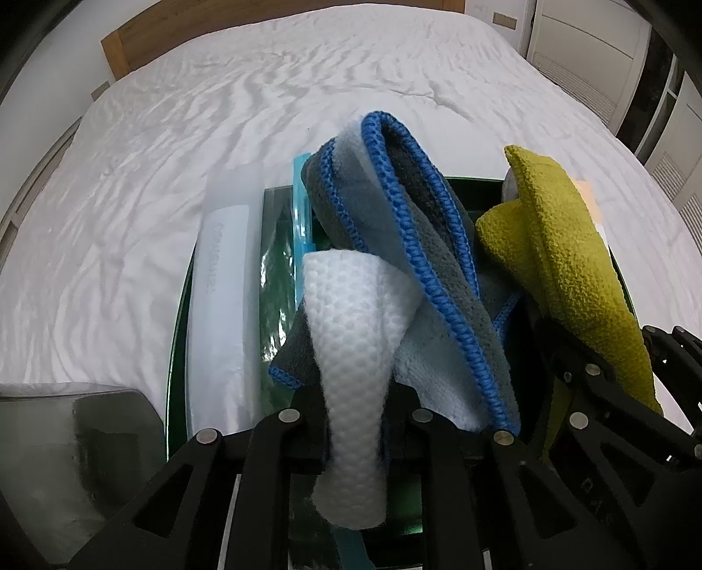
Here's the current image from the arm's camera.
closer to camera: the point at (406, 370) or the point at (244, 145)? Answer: Closer: the point at (406, 370)
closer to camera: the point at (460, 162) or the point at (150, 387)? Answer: Closer: the point at (150, 387)
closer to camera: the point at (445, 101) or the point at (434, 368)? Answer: Closer: the point at (434, 368)
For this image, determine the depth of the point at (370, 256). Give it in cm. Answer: It's 9.4 centimetres away.
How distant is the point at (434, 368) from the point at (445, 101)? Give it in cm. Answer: Looks like 31.5 centimetres.
